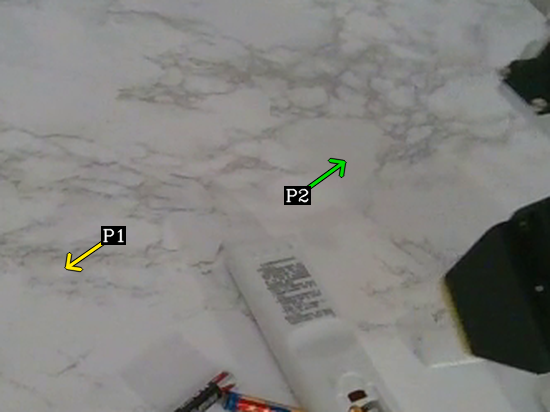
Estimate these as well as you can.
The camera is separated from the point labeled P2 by 19.6 inches.
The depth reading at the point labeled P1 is 13.7 inches.
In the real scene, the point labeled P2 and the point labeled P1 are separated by 9.1 inches, point to point.
